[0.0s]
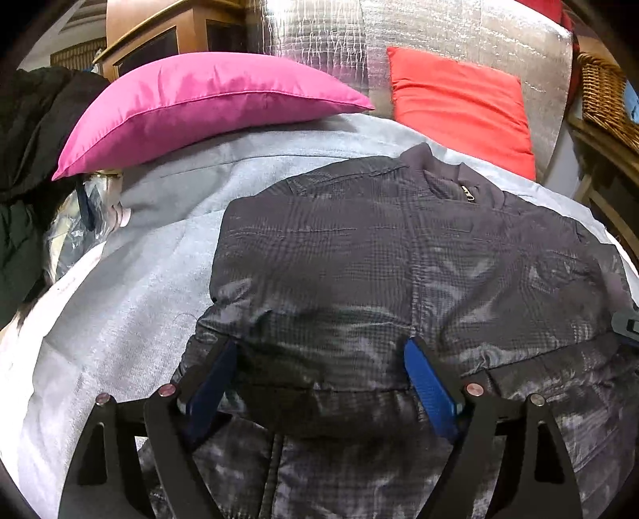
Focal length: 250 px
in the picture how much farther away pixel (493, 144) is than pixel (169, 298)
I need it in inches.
9.6
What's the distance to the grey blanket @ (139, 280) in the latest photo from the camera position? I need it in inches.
7.6
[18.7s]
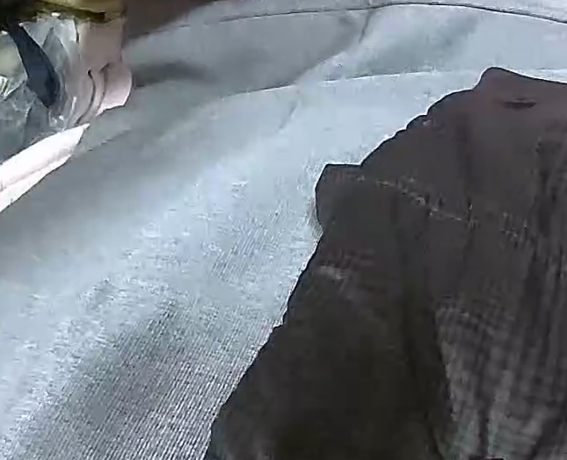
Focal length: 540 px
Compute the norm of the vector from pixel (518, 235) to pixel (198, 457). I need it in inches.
4.4
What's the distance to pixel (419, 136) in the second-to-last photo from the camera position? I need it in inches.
14.3
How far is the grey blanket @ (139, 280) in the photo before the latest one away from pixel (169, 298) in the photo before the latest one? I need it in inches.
2.2
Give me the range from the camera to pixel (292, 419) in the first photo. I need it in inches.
3.9
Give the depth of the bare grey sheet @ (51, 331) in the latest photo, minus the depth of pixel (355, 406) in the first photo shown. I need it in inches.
4.3
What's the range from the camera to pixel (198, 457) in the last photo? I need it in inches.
5.9
